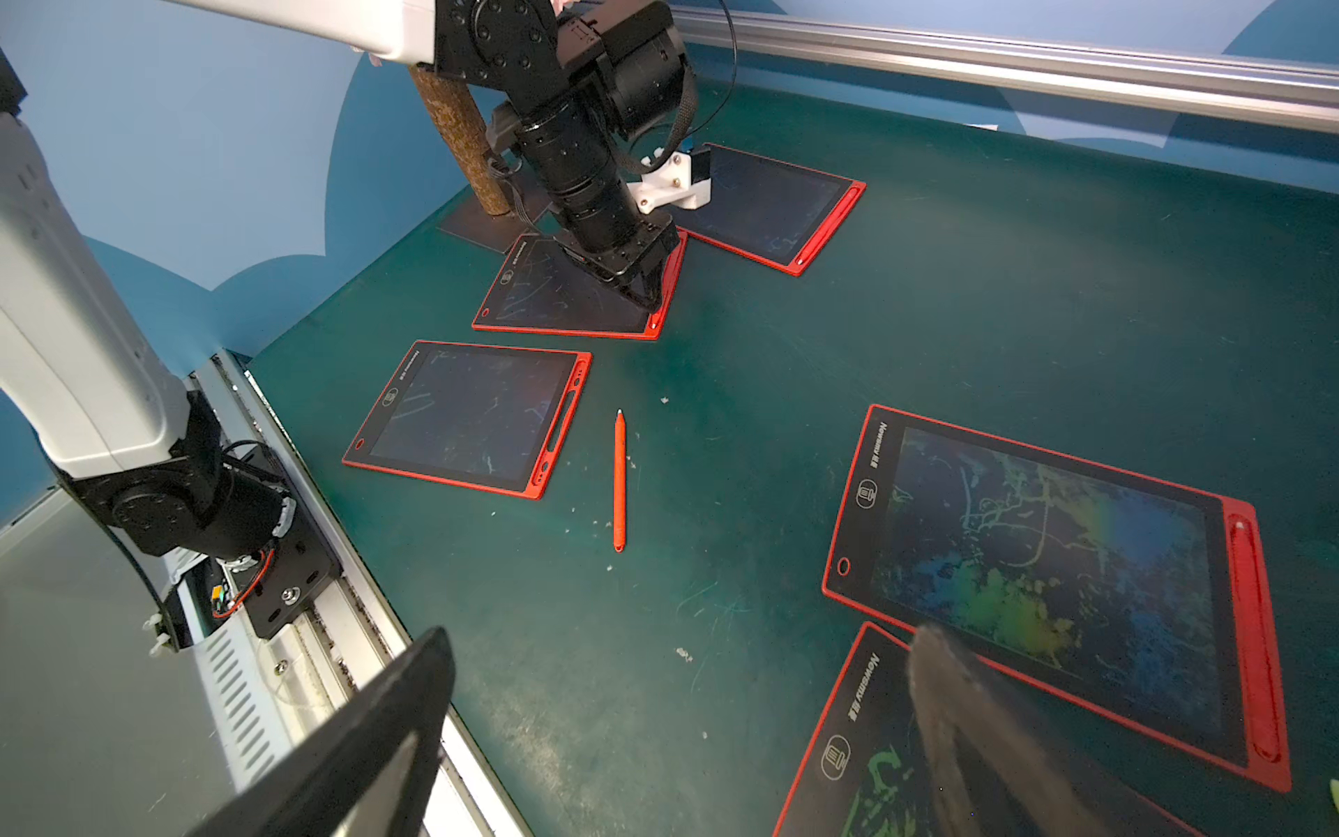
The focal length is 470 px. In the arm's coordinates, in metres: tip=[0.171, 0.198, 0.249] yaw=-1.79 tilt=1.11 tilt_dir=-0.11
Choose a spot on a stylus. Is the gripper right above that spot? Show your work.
Stylus: pixel (621, 425)
Going straight down, the gripper lands at: (755, 726)
Error right in the image ~ -0.097 m
Error up in the image ~ 0.210 m
Image right, in the arm's axes = (cos(yaw), sin(yaw)) = (cos(-1.79), sin(-1.79)) = (-0.217, -0.976)
Image up, in the arm's axes = (-sin(yaw), cos(yaw)) = (0.976, -0.217)
Move = error right * image right + error up * image up = -0.097 * (-0.217, -0.976) + 0.210 * (0.976, -0.217) = (0.226, 0.049) m
Goal = tip + move = (0.171, 0.198) + (0.226, 0.049) = (0.397, 0.247) m
Distance to move = sqrt(0.226**2 + 0.049**2) = 0.231 m
Lined up (within 0.02 m)? 0.231 >= 0.02, so no
